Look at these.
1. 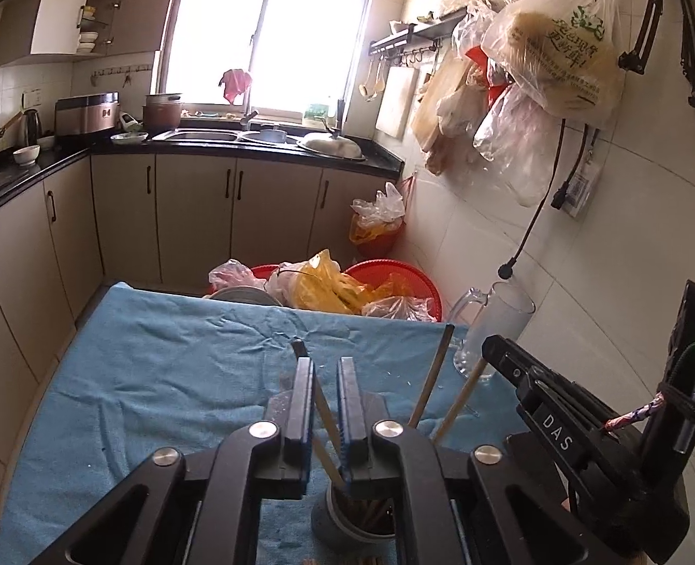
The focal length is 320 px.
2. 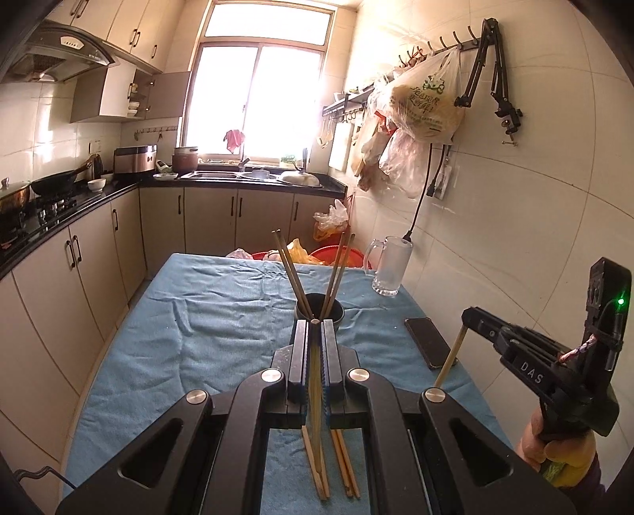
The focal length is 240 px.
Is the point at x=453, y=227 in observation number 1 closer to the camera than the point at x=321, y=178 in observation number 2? Yes
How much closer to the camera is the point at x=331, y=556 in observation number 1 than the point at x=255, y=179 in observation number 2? 51.8in
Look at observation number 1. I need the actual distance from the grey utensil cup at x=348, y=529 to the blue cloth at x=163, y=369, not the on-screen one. Approximately 12.0in
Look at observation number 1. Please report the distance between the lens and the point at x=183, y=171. Approximately 46.5in
